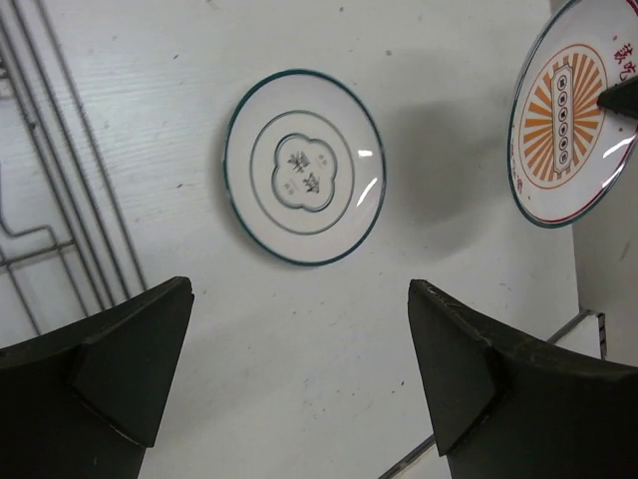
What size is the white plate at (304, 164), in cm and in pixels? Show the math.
Actual size ≈ 17.8 cm
Edge pixels: (305, 70), (305, 263)
Apparent size = 263 - 70 = 193 px
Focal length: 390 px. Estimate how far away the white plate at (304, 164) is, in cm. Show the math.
Depth = focal length × actual size / apparent size = 390 × 17.8 / 193 = 36.0 cm
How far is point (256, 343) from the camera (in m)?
0.369
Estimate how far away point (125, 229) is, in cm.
30.3
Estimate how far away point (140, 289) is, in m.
0.311
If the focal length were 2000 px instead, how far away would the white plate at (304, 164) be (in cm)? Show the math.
Depth = focal length × actual size / apparent size = 2000 × 17.8 / 193 = 184.5 cm
